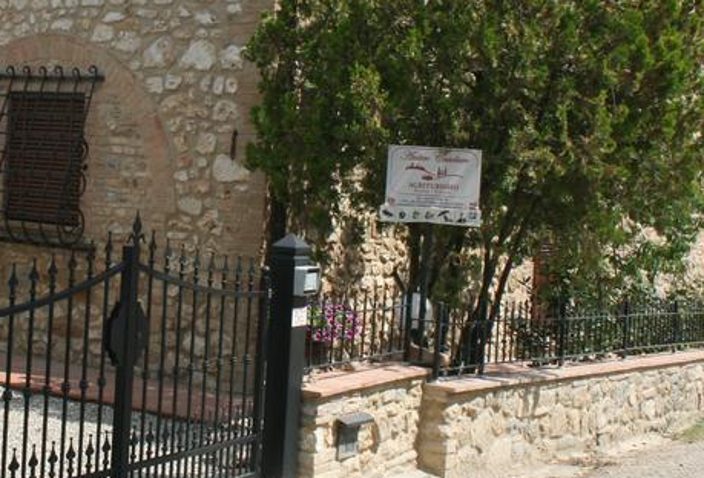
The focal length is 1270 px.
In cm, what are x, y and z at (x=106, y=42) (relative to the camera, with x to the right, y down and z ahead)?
(-195, -157, 995)

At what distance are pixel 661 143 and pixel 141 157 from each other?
12.6 feet

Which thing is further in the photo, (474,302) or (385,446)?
(474,302)

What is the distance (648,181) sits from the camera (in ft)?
29.9

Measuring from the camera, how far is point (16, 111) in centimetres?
1035

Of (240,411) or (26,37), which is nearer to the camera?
(240,411)

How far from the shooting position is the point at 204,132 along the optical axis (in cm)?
950

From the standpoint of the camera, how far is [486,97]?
337 inches

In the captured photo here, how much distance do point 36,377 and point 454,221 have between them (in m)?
3.40

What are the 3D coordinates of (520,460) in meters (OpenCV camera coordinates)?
(1.23, 1.62, 9.79)

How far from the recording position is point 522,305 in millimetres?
12904

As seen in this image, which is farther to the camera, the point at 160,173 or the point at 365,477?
the point at 160,173

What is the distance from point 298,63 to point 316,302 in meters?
1.67

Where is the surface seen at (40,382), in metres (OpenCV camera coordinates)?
(-2.23, 1.03, 9.06)

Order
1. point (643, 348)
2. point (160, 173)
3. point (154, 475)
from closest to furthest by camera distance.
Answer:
point (154, 475)
point (160, 173)
point (643, 348)

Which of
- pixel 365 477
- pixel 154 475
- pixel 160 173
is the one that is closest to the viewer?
pixel 154 475

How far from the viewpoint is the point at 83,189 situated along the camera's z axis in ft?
32.9

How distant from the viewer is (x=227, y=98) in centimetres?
939

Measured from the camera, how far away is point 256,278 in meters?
8.78

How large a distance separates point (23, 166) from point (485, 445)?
4.28 meters

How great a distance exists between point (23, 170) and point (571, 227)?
173 inches

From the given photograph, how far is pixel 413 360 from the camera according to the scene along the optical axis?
358 inches

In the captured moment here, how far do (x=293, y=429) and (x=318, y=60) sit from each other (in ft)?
8.42
